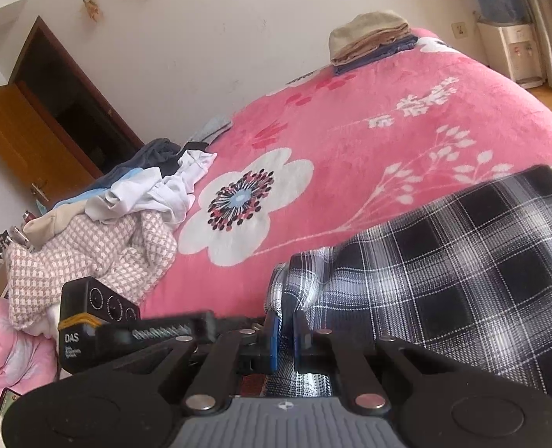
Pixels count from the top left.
> Looking at this photo, what's the depth of pixel (213, 327) in centimeters?
15.9 cm
> Tell me the distance between the camera and pixel (122, 169). (in centimeters)
58.4 cm
> How much extra distance from the camera does pixel (373, 212) have compared with pixel (444, 256) in centimeters?
10.3 cm
